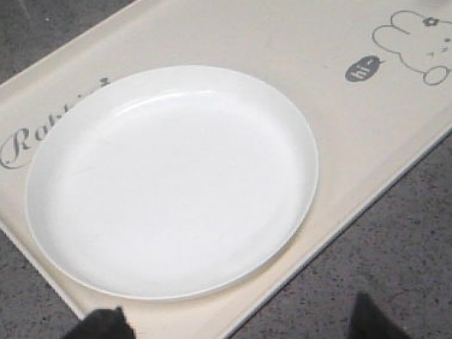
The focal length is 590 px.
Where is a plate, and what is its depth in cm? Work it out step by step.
Location: (172, 183)
Edge pixels: (27, 182), (316, 182)
Size in pixels = 316 - 27 = 289 px
True size ≈ 18.1 cm
Depth = focal length · true size / size in pixels = 590 · 18.1 / 289 = 37.0 cm
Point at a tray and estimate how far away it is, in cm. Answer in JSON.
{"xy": [384, 47], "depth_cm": 44.0}
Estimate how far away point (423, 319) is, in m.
0.32
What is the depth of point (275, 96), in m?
0.40
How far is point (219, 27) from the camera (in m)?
0.47
